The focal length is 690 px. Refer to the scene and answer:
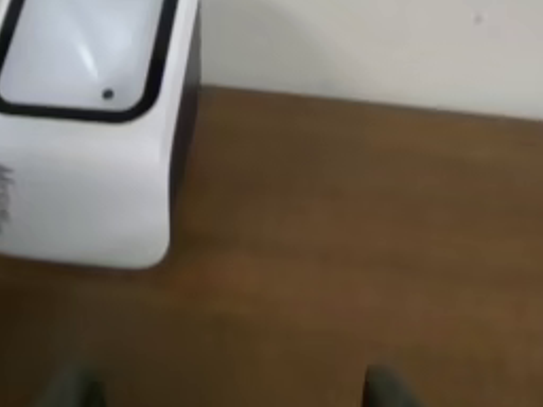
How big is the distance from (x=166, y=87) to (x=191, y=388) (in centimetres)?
11.6

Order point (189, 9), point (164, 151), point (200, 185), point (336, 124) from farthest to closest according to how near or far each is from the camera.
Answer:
point (336, 124)
point (200, 185)
point (189, 9)
point (164, 151)

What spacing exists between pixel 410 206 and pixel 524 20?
10.9 centimetres

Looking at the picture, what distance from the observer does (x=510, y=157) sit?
0.352 metres

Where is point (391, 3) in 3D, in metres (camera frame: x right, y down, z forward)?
(0.059, -0.100, 0.339)

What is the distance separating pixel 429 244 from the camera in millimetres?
312

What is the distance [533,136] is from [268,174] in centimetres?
14.1

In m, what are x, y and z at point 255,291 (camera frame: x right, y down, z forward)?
(-0.007, 0.036, 0.292)

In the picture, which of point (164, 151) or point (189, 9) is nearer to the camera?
point (164, 151)

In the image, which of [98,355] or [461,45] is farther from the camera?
[461,45]

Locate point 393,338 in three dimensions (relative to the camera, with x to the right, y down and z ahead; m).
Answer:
(0.047, 0.052, 0.279)

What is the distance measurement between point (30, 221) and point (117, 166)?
0.161ft

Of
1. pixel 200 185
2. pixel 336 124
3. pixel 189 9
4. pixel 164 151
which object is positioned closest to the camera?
pixel 164 151

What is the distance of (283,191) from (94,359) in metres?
0.118

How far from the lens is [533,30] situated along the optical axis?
341 mm

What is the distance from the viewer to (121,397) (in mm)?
256

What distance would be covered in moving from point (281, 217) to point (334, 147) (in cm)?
5.5

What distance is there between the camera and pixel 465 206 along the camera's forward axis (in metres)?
0.329

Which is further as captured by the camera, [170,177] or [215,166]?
[215,166]

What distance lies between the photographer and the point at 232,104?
373 mm

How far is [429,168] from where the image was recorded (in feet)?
1.130

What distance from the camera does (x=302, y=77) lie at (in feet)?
1.243

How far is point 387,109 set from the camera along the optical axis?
376mm
